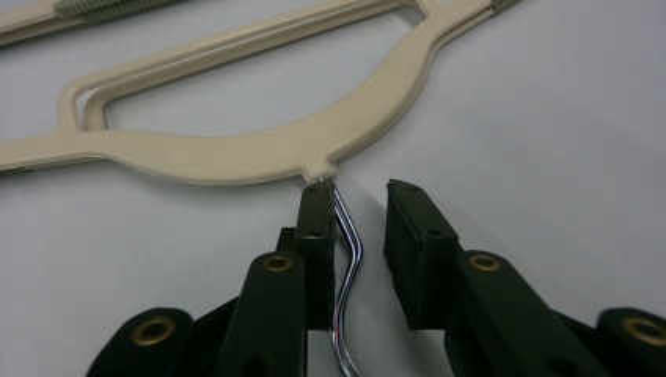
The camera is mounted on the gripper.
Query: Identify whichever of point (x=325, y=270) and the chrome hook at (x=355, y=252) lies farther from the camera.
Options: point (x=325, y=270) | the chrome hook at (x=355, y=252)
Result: the chrome hook at (x=355, y=252)
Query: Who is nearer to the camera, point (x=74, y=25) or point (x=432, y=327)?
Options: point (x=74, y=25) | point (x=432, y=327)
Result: point (x=432, y=327)
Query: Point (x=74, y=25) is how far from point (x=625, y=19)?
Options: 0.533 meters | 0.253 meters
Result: 0.253 meters
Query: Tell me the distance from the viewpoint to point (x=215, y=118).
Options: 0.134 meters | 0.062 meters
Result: 0.134 meters
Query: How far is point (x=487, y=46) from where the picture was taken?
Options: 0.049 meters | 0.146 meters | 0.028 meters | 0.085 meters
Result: 0.146 meters
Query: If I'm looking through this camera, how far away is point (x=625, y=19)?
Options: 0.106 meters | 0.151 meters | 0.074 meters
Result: 0.151 meters
